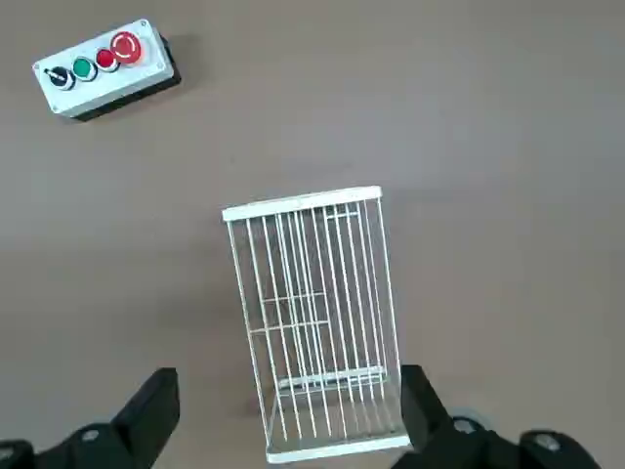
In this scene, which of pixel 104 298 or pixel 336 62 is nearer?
pixel 336 62

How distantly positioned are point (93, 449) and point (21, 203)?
0.653 m

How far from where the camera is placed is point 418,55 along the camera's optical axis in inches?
22.23

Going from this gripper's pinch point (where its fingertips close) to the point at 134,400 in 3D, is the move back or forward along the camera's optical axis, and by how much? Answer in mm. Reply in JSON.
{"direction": "back", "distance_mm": 43}

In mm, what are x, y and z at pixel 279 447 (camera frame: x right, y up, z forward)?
(-42, -258, 459)

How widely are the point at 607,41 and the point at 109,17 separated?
0.743 m

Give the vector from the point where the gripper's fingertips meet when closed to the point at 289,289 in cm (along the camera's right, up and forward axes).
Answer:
(-3.0, -3.0, 44.4)

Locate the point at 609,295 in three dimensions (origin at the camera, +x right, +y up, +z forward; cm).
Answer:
(48.0, -9.6, 60.7)

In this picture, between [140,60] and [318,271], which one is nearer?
[140,60]

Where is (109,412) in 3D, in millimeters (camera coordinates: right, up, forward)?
(-343, -297, 631)

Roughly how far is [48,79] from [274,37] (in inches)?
12.52

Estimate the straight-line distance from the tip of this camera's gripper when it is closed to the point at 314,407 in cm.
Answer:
52.3

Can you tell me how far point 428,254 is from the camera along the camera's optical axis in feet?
1.969

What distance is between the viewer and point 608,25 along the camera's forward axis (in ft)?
1.835

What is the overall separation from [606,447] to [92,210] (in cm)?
93.7

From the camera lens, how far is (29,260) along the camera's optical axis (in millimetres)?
600

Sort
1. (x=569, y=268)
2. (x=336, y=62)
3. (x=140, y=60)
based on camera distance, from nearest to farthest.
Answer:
(x=140, y=60)
(x=336, y=62)
(x=569, y=268)

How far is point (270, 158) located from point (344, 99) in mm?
143

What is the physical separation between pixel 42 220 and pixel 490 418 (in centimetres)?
80.2

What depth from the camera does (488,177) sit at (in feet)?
1.920

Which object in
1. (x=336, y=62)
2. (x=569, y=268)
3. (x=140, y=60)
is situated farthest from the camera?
(x=569, y=268)

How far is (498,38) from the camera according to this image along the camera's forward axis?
1.842ft

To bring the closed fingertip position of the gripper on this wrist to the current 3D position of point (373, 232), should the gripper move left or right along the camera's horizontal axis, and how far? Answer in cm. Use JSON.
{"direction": "right", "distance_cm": 10.2}

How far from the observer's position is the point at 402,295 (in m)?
0.608

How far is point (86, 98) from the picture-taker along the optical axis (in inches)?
20.27

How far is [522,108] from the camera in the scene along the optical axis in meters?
0.573
